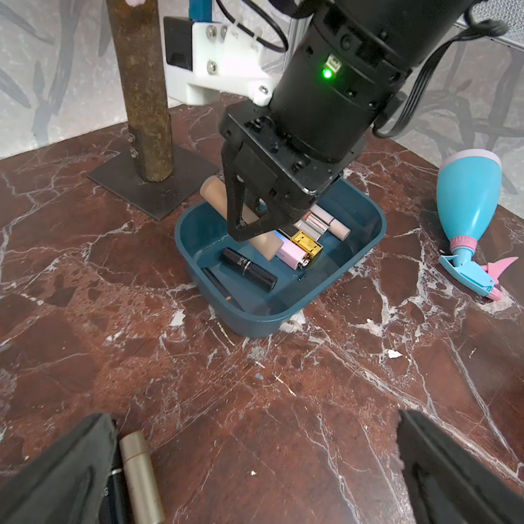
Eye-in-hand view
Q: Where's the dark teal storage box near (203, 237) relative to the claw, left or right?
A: Left
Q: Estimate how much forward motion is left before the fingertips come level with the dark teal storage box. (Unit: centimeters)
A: Around 28.4cm
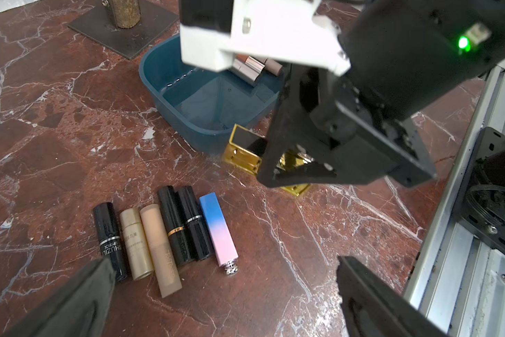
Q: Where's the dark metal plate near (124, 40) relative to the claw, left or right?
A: Left
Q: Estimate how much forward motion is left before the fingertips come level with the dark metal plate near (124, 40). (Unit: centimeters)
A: Around 37.2cm
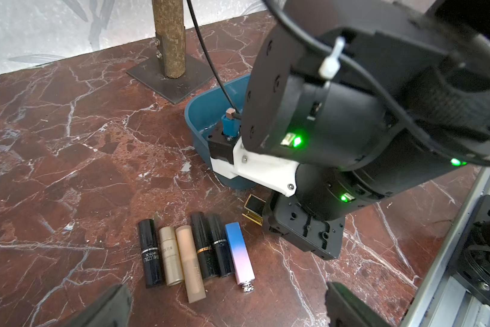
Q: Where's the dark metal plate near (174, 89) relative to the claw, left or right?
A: Left
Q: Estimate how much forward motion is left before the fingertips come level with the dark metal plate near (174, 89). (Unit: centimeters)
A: Around 39.4cm
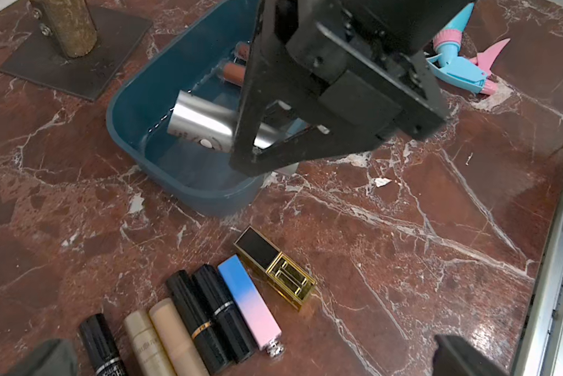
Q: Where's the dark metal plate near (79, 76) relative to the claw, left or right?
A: Left
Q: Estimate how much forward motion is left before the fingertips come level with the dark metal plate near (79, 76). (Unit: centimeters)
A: Around 38.3cm
